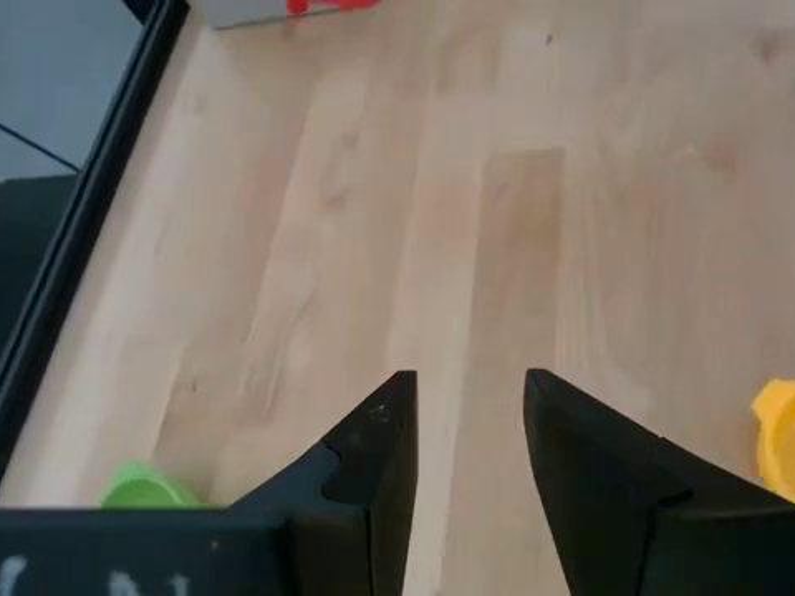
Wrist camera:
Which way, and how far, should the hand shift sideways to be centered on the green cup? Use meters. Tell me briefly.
Close to 0.162 m left.
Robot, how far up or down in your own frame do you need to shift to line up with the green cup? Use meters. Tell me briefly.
0.136 m down in the tool frame.
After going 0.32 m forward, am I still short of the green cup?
No.
